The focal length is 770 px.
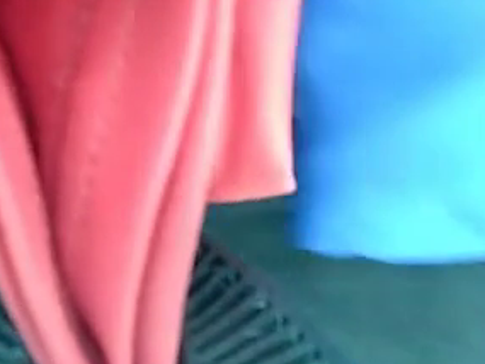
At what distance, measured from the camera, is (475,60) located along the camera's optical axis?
18.1 cm

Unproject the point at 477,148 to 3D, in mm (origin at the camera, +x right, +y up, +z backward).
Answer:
(55, 8, -187)

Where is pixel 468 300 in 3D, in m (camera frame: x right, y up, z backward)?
(0.070, -0.037, -0.254)

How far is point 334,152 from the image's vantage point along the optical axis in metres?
0.185

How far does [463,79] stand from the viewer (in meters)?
0.182

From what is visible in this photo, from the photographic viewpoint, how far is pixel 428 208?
0.619 ft

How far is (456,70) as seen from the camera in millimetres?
181

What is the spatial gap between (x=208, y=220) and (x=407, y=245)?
2.78 inches

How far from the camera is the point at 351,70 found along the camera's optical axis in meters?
0.180

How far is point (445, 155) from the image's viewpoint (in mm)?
186

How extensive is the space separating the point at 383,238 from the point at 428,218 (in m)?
0.012

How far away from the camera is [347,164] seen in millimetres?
185

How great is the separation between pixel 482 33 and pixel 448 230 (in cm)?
4.7

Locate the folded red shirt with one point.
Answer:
(72, 97)
